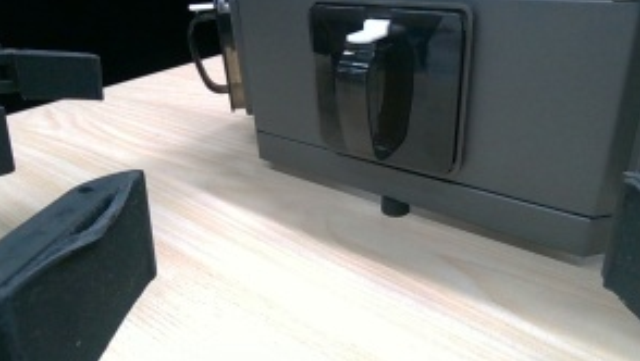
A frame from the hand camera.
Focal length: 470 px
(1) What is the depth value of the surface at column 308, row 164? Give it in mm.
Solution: 325 mm
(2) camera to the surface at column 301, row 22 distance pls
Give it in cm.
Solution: 28 cm
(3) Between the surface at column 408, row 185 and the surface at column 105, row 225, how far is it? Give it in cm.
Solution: 22 cm
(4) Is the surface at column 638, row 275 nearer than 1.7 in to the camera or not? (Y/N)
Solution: N
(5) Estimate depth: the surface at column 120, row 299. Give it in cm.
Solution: 8 cm
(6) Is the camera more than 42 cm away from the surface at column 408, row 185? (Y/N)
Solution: N
